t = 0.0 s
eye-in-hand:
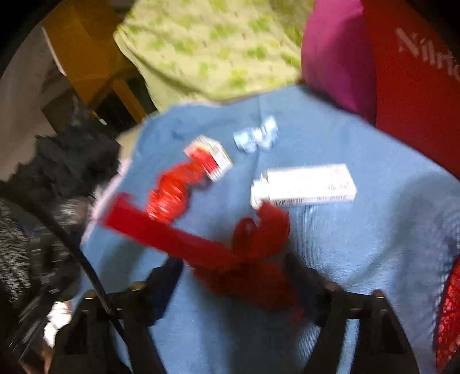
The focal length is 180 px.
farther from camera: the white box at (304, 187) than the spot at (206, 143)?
No
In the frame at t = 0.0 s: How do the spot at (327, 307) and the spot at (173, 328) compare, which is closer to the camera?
The spot at (327, 307)
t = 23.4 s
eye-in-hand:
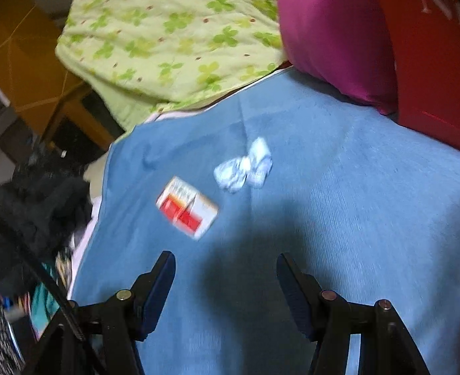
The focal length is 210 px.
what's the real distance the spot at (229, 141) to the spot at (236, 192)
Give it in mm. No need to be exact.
130 millimetres
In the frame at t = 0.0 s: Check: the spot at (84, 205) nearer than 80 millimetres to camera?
No
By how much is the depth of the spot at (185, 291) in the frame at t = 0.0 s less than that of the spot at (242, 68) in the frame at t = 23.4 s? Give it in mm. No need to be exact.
421 millimetres
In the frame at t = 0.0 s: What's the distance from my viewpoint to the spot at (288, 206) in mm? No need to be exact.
200 millimetres
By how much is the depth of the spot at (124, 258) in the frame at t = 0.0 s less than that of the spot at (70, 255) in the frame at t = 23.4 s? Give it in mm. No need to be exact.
251 millimetres
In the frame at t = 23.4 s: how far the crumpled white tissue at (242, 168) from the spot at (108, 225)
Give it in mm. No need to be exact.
406 millimetres
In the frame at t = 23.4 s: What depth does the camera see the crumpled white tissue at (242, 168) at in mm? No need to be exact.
261 millimetres
